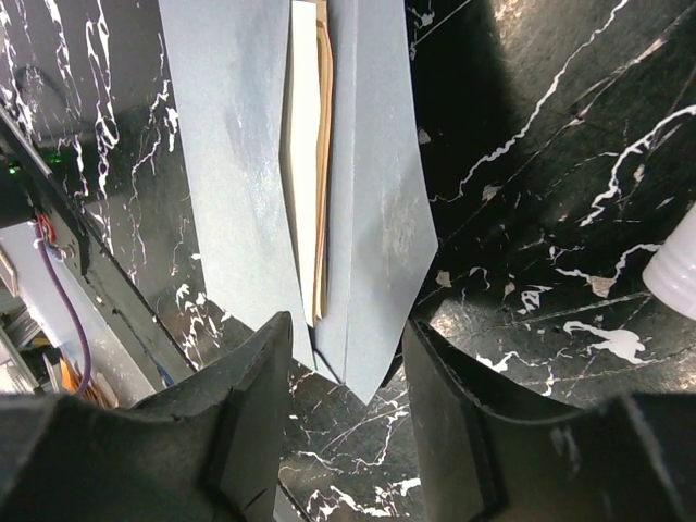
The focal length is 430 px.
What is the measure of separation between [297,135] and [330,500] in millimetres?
242

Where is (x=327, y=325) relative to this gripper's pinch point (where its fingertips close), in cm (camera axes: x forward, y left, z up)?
(5.2, 1.0, -0.9)

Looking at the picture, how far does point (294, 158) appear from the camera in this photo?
16.8 cm

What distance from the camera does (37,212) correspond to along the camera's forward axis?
1.356 feet

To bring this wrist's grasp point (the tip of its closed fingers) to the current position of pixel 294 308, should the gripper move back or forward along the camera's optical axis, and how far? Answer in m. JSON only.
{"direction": "forward", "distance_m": 0.060}

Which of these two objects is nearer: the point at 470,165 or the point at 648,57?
the point at 648,57

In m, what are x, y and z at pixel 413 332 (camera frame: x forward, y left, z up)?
(0.123, -0.018, -0.019)

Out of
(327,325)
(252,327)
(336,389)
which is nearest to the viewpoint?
(327,325)

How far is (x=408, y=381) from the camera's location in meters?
0.130

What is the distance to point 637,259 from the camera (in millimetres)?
107

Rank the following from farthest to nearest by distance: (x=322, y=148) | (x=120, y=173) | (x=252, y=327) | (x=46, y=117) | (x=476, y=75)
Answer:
(x=46, y=117), (x=120, y=173), (x=252, y=327), (x=322, y=148), (x=476, y=75)

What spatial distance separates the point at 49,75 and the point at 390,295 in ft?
0.999

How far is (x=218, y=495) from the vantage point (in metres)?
0.067

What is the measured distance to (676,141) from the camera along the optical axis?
9.3 centimetres

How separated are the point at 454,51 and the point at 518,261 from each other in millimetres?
63

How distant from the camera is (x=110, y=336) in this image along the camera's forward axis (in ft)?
1.557

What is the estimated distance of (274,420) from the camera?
0.110m

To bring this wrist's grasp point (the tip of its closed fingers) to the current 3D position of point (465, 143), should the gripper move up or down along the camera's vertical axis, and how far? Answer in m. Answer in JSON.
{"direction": "up", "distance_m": 0.055}

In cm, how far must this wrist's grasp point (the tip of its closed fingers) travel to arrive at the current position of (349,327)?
4.3

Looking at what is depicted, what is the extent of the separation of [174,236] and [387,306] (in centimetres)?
17.0

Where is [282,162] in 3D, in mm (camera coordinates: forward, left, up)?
(174, 29, 42)

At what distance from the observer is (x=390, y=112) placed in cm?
13.4

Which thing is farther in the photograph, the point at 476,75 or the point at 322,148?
the point at 322,148

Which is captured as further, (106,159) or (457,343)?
(106,159)

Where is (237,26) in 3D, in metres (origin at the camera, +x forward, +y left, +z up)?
(0.160, 0.044, 0.091)

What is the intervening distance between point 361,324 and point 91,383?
0.614m

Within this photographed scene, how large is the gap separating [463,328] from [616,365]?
0.048m
